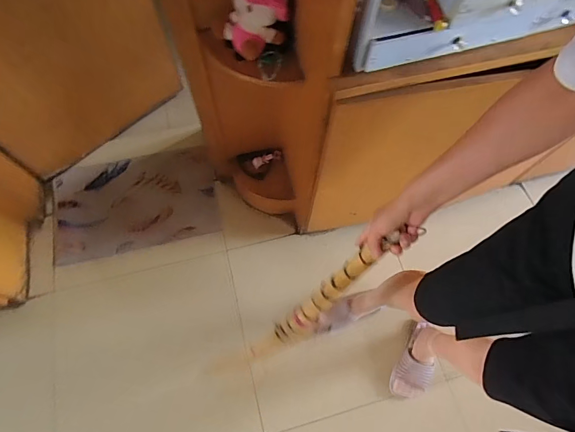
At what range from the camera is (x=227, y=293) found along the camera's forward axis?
1193 mm

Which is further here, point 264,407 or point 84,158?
point 84,158

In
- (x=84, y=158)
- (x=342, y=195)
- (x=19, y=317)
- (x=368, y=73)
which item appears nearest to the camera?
(x=368, y=73)

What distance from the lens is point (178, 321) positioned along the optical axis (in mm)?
1161

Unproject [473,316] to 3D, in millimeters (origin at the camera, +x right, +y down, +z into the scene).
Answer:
(294, 159, 551)

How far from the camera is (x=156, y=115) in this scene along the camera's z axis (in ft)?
4.62

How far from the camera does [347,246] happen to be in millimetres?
1216

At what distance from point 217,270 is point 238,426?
0.48 metres

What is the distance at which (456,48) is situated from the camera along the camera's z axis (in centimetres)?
57.4

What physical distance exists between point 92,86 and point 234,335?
3.355 feet

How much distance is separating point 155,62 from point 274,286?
3.086 feet

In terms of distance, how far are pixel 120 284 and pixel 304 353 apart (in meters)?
0.66

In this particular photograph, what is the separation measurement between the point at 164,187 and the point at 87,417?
767 millimetres

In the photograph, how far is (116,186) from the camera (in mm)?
1354

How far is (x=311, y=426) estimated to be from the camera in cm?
106.4

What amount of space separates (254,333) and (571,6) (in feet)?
3.59

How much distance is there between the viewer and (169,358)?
1118mm

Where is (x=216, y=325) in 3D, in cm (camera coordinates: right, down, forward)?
(-23.5, 36.3, 115.8)

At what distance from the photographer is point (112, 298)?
1.18m

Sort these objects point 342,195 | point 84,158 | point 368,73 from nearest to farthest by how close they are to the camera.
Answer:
point 368,73
point 342,195
point 84,158

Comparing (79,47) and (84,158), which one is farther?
(84,158)

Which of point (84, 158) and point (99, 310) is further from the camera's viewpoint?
point (84, 158)

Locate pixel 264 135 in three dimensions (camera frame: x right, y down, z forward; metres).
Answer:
(-0.076, -0.265, 1.153)
